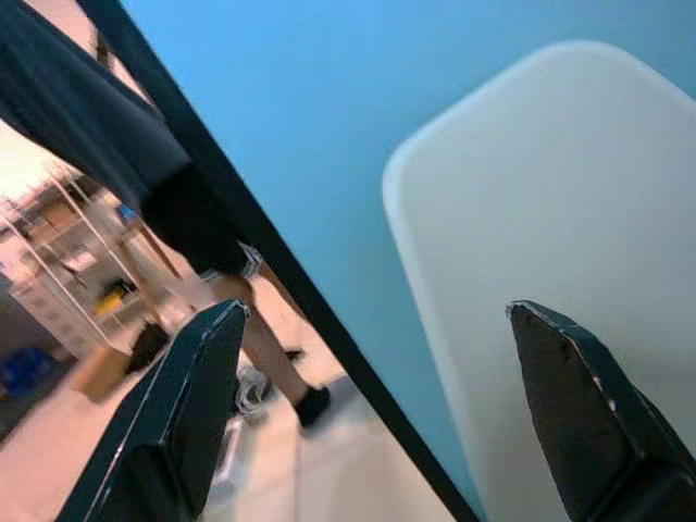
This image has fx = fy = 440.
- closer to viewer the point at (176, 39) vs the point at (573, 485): the point at (573, 485)
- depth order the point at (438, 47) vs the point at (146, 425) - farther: the point at (438, 47)
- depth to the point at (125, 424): 6.9 cm
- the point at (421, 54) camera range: 34.8 cm
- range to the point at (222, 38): 33.2 cm
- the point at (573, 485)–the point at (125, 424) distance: 7.9 cm
